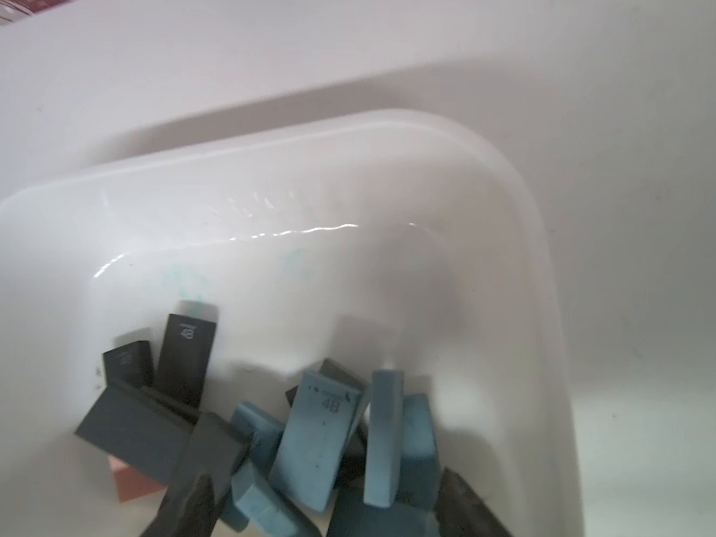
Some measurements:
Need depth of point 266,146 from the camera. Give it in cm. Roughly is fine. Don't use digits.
Fourteen centimetres
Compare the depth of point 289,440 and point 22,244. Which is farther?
Point 22,244
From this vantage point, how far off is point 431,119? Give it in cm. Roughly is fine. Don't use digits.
Twelve centimetres
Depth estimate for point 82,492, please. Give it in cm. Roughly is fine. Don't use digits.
Eighteen centimetres
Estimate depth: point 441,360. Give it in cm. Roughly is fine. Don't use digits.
Seventeen centimetres
